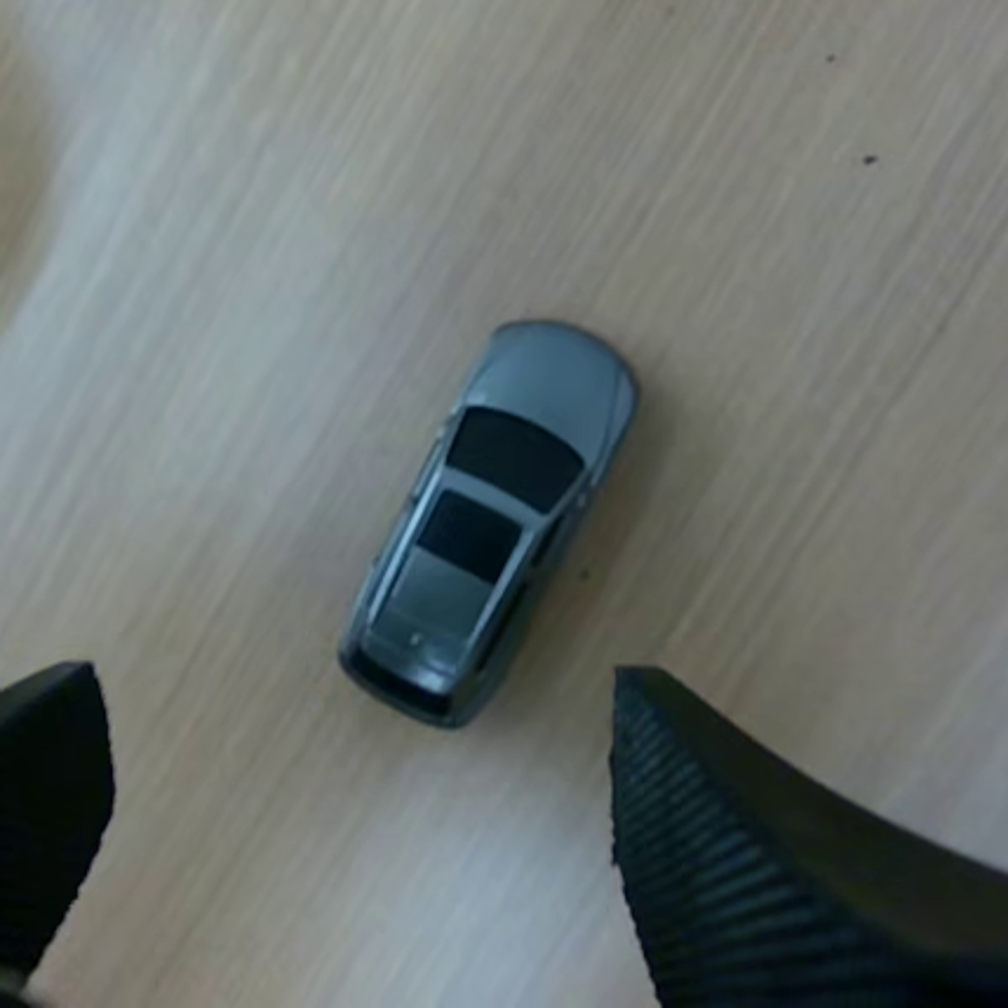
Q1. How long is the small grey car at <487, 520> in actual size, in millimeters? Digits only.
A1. 64

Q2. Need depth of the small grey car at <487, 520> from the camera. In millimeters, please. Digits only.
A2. 134

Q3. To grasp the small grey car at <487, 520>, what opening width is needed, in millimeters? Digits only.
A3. 25

